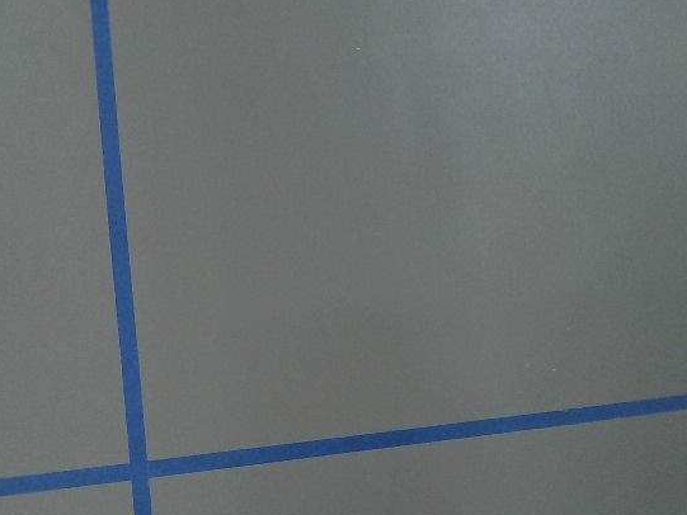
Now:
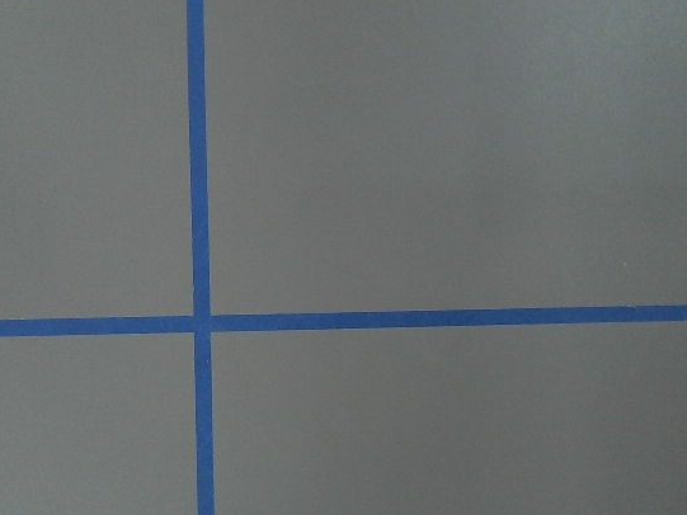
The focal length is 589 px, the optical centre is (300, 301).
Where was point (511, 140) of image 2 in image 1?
[435, 258]
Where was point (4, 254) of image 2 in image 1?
out of view
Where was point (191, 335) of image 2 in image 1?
[128, 484]
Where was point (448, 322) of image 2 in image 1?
[389, 444]
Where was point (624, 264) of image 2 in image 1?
[553, 370]
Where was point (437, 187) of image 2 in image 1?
[367, 310]
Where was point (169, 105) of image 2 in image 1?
[89, 251]
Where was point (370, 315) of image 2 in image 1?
[310, 444]
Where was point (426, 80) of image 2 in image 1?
[347, 207]
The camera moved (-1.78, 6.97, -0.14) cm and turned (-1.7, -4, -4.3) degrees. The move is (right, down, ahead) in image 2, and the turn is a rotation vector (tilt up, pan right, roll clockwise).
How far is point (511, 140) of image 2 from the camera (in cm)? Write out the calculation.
Same point in image 1: (435, 258)
Lens distortion: small
Without the rotation = (435, 258) rotated by (1.7, 4, 4.3) degrees = (483, 251)
Shift in y = 251 - 140 = 111 px
Pixels from centre = 251 - 301 = -50 px
Depth = (focal length · move down - pixels from centre · move ahead) / shift = (589 · 6.97 - (-50) · (-0.14)) / 111 = (4105.33 - 7) / 111 = 4098.33 / 111 = 36.9 cm
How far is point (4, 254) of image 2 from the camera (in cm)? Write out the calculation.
Same point in image 1: out of view, so can't triangulate
Estimated depth ≈ 35.1 cm
